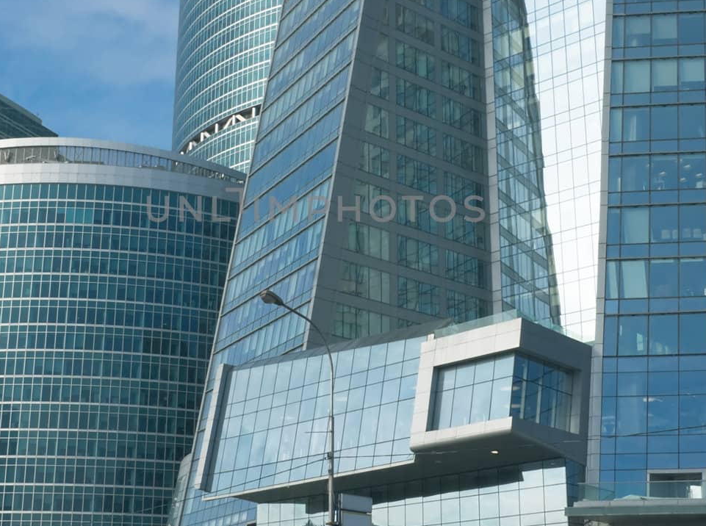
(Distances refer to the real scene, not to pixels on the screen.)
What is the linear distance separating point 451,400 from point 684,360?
1373 centimetres

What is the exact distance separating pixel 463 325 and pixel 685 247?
599 inches

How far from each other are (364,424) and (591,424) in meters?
12.9

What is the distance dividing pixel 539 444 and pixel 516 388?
10.4 feet

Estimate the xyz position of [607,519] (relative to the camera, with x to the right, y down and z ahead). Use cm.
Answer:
(1310, 1319, 7049)

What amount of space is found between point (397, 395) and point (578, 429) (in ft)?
33.7

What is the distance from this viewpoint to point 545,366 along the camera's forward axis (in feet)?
243

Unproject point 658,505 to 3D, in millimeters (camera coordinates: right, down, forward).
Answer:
(15513, 12275, 69461)

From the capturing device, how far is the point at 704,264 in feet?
261

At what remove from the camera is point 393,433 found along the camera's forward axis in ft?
250

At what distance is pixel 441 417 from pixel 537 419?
16.9 ft

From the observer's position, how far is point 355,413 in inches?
3117

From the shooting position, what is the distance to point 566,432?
242 ft

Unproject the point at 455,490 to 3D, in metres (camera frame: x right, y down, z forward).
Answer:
(5.88, 13.01, 77.97)

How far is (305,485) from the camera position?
79.6 m

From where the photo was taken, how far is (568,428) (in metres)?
74.7

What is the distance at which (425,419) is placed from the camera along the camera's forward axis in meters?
73.5

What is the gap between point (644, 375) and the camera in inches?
3009
